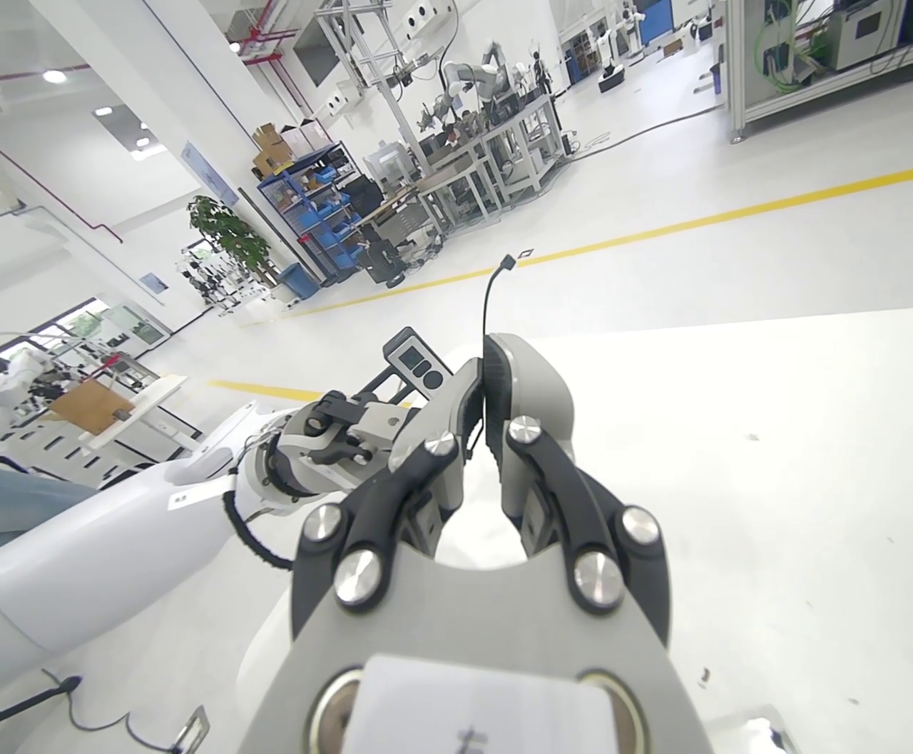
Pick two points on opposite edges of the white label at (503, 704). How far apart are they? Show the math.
Actual size ≈ 3.5 cm
Opposite edges: (355, 704), (610, 704)
Size in pixels = 610 - 355 = 255 px
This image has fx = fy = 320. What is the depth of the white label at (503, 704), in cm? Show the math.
Depth = focal length · actual size / size in pixels = 320 · 3.5 / 255 = 4.4 cm
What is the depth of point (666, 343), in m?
0.469
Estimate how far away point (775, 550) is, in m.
0.258
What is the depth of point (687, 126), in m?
3.106
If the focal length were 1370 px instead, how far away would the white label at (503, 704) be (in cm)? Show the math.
Depth = focal length · actual size / size in pixels = 1370 · 3.5 / 255 = 18.8 cm
